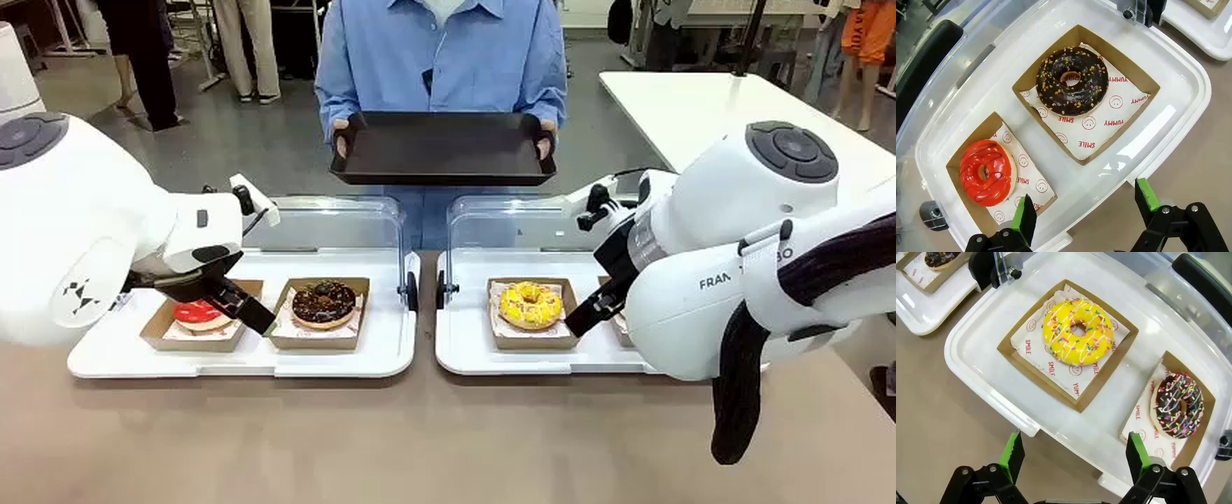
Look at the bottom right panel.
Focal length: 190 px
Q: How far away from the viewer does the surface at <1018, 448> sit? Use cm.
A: ~12.9 centimeters
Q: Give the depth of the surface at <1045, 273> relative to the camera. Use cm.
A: ~27.1 centimeters
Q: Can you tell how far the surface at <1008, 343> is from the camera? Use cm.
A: ~22.9 centimeters
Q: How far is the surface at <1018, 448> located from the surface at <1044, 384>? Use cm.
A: ~11.9 centimeters
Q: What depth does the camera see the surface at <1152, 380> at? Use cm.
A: ~25.0 centimeters
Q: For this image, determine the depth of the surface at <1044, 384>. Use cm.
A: ~23.8 centimeters
